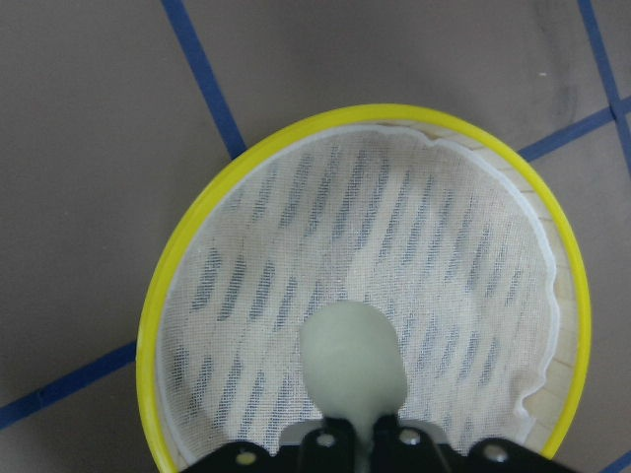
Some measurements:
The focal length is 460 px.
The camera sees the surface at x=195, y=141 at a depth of 0.238m.
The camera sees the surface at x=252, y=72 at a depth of 0.243m.
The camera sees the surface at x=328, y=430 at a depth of 0.117m.
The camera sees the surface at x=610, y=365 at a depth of 0.320m.
